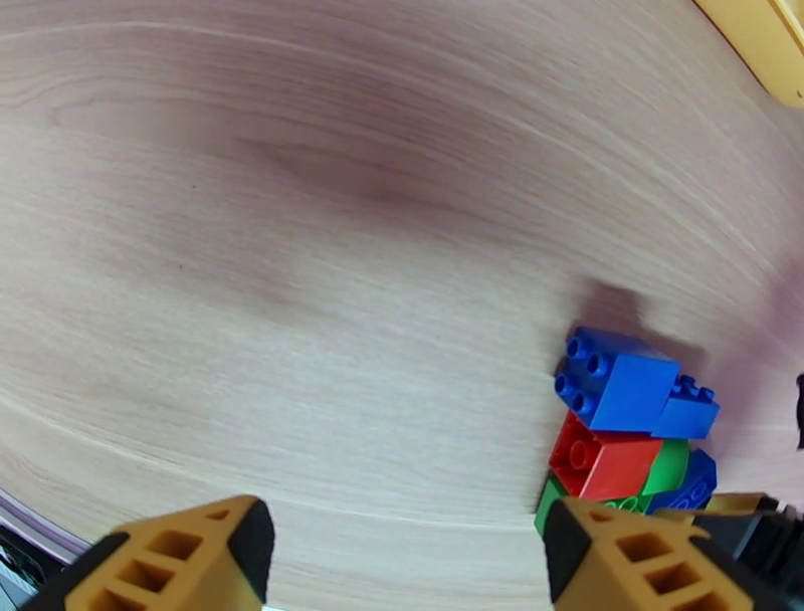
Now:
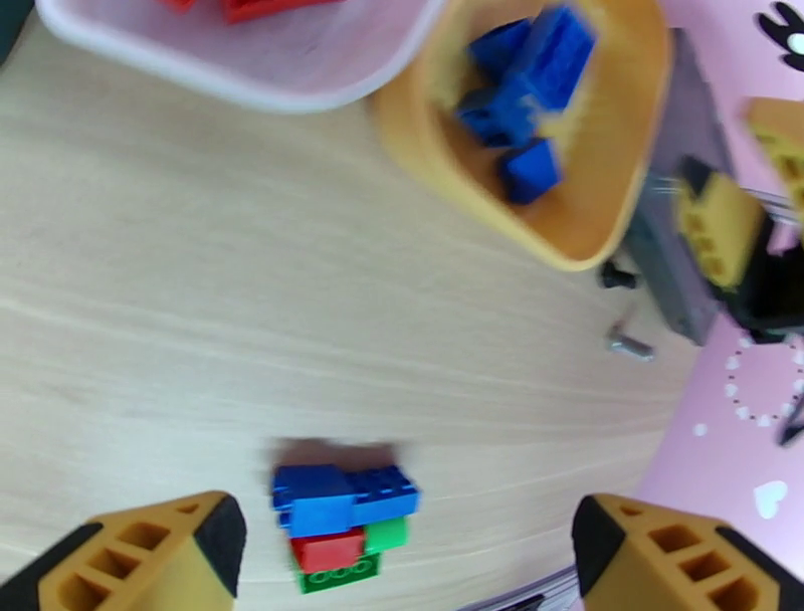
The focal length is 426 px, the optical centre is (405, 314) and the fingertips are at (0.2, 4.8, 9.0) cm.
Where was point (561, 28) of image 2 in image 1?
out of view
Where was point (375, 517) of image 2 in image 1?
[675, 429]
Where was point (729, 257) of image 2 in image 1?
out of view
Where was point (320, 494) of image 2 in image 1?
[643, 355]
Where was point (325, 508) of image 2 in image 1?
[641, 386]
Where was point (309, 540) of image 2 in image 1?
[609, 438]
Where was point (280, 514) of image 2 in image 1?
[573, 397]
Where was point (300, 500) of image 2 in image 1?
[621, 357]
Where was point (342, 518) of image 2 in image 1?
[651, 413]
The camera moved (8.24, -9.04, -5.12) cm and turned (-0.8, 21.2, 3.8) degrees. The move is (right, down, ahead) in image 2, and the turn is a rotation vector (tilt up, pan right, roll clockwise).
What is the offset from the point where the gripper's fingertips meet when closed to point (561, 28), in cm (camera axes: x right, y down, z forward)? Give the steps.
In image 1: out of view, so can't triangulate
Estimated depth ~ 17.3 cm
Right of the camera ~ 8.3 cm
Down from the camera ~ -15.3 cm
Offset = (right, down, depth) - fingertips = (8.3, -15.3, 17.3) - (0.2, 4.8, 9.0) = (8.1, -20.1, 8.3) cm
Would the fingertips close on that exact spot? no
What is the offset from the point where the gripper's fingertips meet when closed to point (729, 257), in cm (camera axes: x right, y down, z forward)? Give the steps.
In image 1: out of view, so can't triangulate
Estimated depth ~ 15.3 cm
Right of the camera ~ 15.4 cm
Down from the camera ~ -2.7 cm
Offset = (right, down, depth) - fingertips = (15.4, -2.7, 15.3) - (0.2, 4.8, 9.0) = (15.2, -7.5, 6.3) cm
Would the fingertips close on that exact spot? no
